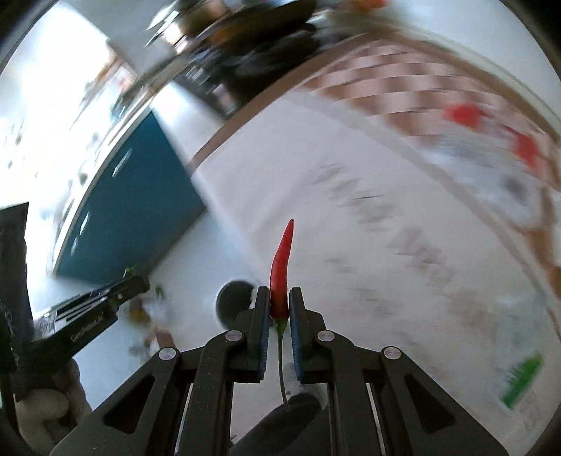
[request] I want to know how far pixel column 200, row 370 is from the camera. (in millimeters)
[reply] 58 mm
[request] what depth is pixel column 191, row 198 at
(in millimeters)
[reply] 1216 mm
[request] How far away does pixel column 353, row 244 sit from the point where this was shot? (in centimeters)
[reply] 19.2 cm
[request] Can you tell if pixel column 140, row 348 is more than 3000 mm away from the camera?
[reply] No
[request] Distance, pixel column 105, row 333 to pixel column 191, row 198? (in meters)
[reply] 1.045 m
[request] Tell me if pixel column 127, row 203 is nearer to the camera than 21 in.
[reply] No
